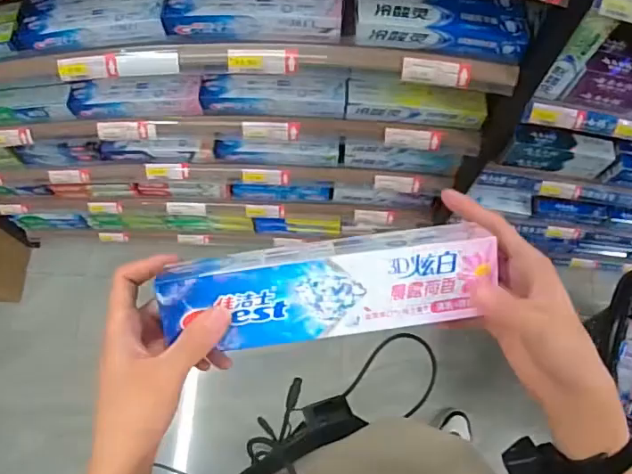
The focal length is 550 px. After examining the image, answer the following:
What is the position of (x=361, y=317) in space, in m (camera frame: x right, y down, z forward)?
(0.030, 0.054, 0.364)

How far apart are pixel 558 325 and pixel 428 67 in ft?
1.53

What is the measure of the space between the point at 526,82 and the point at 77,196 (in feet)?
3.36

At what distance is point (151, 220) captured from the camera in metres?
1.40

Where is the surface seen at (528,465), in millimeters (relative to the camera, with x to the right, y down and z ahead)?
(174, 178, 390)

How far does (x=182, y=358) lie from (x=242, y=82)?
0.61 m

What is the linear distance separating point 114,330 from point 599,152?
95.1 cm

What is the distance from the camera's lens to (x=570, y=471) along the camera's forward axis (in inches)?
14.65

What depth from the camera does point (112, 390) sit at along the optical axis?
1.122ft

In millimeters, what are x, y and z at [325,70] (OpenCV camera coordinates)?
(18, -267, 852)

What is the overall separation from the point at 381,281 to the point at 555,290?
12.7cm

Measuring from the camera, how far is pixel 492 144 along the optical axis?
2.945 ft

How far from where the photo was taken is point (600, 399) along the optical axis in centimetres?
35.4

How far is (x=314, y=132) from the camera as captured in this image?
1011 millimetres

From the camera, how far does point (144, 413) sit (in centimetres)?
33.7

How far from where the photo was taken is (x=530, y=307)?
0.34 meters

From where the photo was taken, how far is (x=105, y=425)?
0.34 metres
